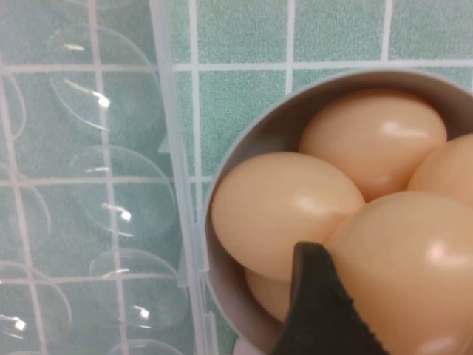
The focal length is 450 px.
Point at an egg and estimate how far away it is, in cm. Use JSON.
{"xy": [373, 133], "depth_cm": 15.4}
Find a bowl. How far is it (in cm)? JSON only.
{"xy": [276, 132], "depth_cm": 18.4}
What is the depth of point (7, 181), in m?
0.194
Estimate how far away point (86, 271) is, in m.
0.207
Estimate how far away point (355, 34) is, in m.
0.178
